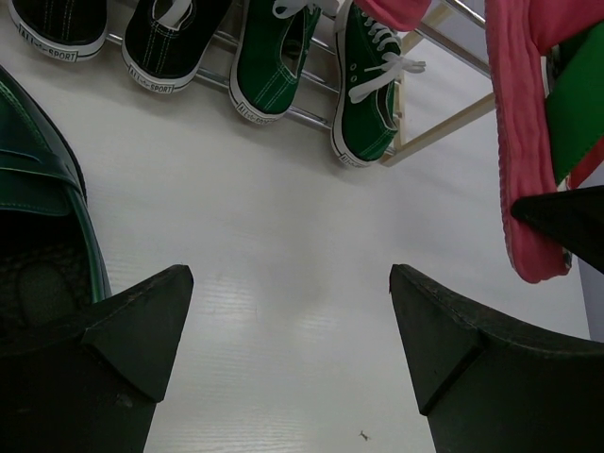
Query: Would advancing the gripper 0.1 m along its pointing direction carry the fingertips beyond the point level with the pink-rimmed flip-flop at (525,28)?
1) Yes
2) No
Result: 2
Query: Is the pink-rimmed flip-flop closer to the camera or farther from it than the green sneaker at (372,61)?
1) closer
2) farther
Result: 1
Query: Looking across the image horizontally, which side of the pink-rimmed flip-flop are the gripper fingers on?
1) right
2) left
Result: 2
